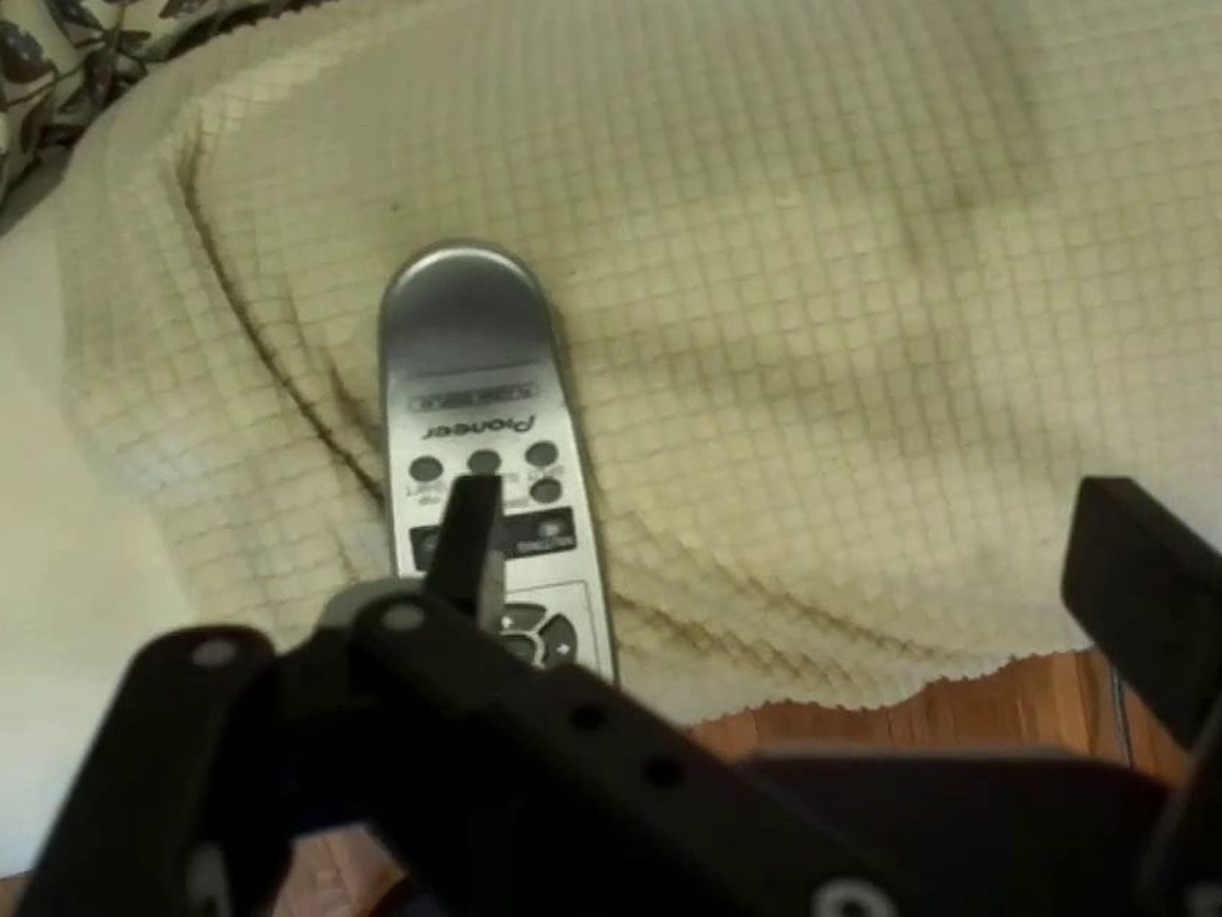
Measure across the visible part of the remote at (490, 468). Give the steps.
Real span ≈ 4.1 cm
Endpoints: (389, 485), (585, 454)
Span in pixels = √((585 - 389)² + (485 - 454)²) = 198 px
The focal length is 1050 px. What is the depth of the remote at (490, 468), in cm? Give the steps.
Depth = focal length × real span / span in pixels = 1050 × 4.1 / 198 = 21.7 cm
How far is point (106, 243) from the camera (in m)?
0.255
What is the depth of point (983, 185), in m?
0.242
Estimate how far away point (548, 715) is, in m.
0.092
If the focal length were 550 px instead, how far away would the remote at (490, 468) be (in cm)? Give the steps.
Depth = focal length × real span / span in pixels = 550 × 4.1 / 198 = 11.4 cm
